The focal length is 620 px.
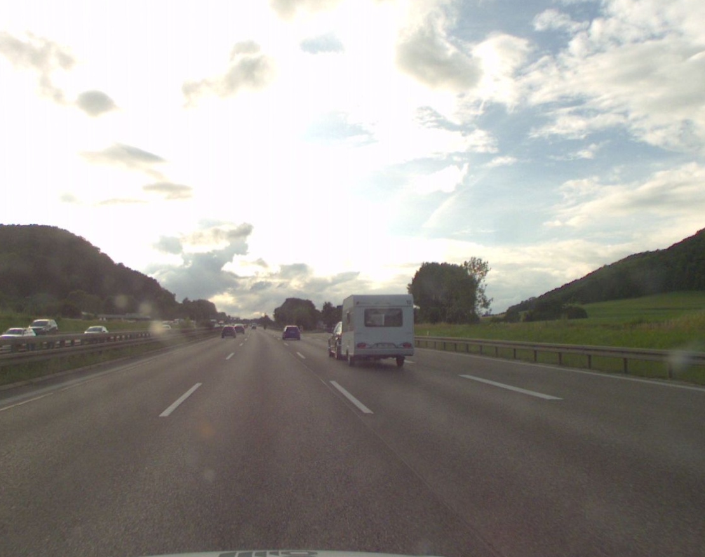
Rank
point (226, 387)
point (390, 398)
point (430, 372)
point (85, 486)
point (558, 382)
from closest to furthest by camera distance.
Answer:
point (85, 486) < point (390, 398) < point (226, 387) < point (558, 382) < point (430, 372)

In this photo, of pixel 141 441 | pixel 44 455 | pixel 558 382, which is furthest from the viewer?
pixel 558 382

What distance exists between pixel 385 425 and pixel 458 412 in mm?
1937

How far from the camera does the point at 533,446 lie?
7.76m

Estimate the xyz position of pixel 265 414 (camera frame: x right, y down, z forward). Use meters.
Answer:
(-1.55, 2.31, 10.33)

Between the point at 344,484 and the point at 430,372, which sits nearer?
the point at 344,484

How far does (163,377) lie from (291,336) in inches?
1683

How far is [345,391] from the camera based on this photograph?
1383 cm

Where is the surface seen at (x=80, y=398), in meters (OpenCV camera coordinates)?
(-5.87, 2.54, 12.39)

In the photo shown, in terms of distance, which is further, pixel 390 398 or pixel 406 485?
pixel 390 398

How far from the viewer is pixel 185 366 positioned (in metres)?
22.7

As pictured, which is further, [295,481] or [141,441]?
[141,441]

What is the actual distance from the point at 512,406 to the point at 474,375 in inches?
259

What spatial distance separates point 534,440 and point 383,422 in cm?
226

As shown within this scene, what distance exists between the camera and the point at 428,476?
6136 mm

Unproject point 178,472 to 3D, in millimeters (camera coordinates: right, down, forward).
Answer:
(-1838, 1990, 6107)

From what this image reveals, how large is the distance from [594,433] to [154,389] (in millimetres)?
9847

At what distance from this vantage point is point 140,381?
16.3 metres

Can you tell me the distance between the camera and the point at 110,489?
17.7 feet

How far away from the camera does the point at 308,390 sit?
1421cm

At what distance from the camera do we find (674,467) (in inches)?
264

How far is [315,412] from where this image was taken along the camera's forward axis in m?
10.6

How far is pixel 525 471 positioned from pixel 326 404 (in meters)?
5.76
